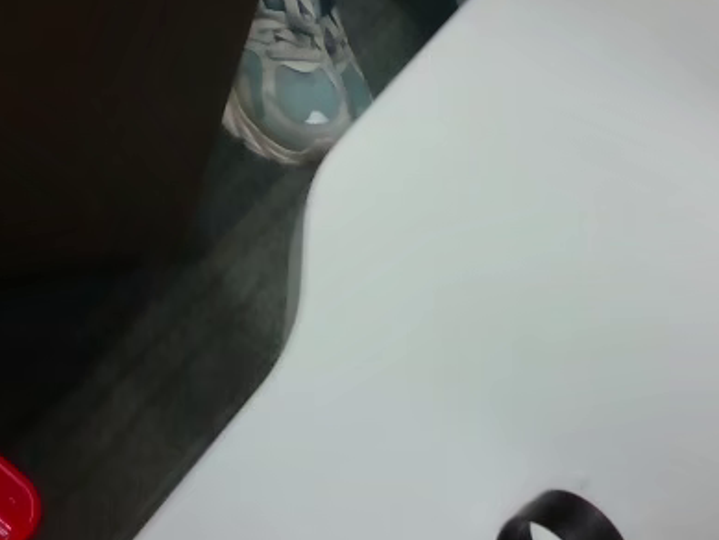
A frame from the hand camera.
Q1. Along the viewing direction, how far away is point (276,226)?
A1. 129.2 cm

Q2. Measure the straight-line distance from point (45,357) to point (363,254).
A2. 92.6 cm

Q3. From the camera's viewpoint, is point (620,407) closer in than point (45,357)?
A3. yes

